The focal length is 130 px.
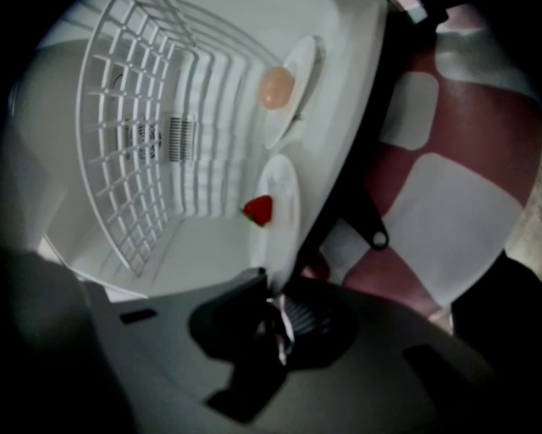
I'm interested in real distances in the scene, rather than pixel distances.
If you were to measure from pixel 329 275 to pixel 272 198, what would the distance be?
0.362 feet

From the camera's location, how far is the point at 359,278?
9.5 centimetres

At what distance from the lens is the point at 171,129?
0.582 feet

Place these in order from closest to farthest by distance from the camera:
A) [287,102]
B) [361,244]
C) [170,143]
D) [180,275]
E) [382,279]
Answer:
1. [382,279]
2. [361,244]
3. [287,102]
4. [180,275]
5. [170,143]

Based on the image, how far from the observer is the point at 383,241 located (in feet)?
0.220

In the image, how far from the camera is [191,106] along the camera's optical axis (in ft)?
0.542

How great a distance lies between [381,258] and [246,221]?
0.283 m

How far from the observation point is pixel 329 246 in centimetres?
13.7

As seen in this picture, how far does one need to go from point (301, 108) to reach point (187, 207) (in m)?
0.302

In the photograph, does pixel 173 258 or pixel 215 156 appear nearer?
pixel 173 258

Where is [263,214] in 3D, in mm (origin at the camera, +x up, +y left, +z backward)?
(0, 11, -146)

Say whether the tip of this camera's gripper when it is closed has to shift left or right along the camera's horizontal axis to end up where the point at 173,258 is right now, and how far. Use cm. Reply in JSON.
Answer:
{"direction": "left", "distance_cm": 16.8}

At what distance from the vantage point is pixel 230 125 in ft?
0.670

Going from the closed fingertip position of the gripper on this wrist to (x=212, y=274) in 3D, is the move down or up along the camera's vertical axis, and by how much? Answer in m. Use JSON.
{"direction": "down", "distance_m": 0.045}

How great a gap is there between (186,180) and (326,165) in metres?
0.279

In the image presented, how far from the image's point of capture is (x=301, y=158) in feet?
0.349

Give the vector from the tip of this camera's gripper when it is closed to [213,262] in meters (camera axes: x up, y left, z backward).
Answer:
(-0.032, 0.099, -0.099)

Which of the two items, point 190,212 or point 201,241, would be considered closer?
point 201,241

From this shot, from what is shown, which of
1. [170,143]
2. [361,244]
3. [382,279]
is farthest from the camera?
[170,143]

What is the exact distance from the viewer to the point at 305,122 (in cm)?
9.8

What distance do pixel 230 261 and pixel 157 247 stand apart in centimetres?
14.5

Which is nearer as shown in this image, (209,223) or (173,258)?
(173,258)

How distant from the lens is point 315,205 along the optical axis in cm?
9.1

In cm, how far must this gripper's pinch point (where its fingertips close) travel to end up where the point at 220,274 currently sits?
12.7

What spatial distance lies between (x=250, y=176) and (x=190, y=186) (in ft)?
0.447

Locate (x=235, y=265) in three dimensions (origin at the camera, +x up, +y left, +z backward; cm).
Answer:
(-9.1, 6.9, -21.3)

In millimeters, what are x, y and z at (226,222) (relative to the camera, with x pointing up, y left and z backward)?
(-19, 114, -296)
